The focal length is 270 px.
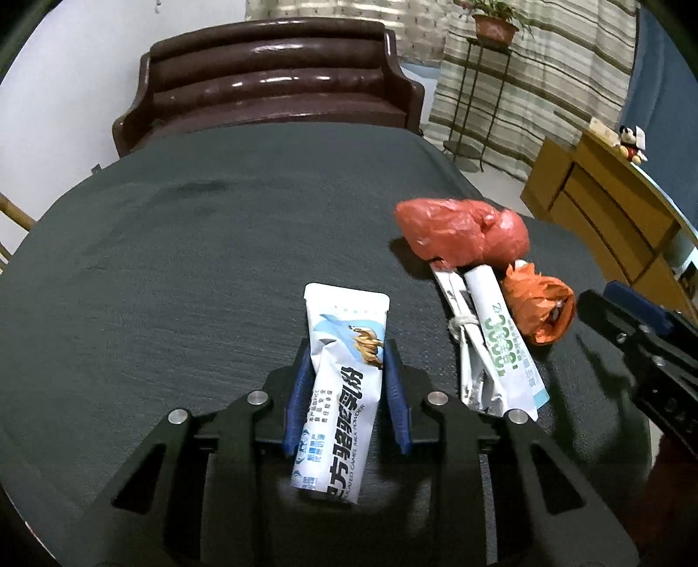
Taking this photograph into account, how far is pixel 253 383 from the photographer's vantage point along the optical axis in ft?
0.389

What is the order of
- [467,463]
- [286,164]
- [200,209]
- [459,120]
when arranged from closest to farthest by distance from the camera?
[467,463] < [200,209] < [286,164] < [459,120]

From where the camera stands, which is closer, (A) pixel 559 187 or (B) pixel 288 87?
(A) pixel 559 187

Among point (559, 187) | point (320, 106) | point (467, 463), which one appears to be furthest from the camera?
point (320, 106)

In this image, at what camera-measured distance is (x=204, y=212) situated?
0.200 metres

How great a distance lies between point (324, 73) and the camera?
1456 mm

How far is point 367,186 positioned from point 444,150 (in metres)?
1.939

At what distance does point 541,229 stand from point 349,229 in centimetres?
20.5

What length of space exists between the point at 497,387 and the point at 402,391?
0.193ft

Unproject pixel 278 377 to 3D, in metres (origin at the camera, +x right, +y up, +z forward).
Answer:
(-0.026, -0.034, 0.090)

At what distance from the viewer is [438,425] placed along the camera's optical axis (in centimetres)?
6.8

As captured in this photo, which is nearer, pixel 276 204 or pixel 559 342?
pixel 559 342

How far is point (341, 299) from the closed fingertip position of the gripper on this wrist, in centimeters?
2.6

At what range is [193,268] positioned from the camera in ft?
0.528

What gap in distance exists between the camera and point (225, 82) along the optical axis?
1.302m

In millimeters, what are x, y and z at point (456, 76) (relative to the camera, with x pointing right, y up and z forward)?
(787, 1522, 1450)

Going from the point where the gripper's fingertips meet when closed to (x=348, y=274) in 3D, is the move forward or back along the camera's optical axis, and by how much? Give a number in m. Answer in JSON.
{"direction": "forward", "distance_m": 0.037}

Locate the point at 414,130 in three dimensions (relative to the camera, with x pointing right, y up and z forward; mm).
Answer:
(405, 949, 1462)

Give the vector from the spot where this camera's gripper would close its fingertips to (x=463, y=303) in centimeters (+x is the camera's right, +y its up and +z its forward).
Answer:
(6.6, 2.2, 1.5)

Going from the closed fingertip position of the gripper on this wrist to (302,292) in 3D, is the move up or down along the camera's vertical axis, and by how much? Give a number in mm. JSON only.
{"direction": "up", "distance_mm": 29}

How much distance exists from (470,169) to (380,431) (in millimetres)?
1949

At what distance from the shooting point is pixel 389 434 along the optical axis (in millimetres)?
106

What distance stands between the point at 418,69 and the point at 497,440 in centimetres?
234.9

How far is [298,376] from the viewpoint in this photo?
9.0cm

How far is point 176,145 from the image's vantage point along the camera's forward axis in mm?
343

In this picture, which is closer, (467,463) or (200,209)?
(467,463)

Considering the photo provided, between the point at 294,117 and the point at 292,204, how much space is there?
53.37 inches
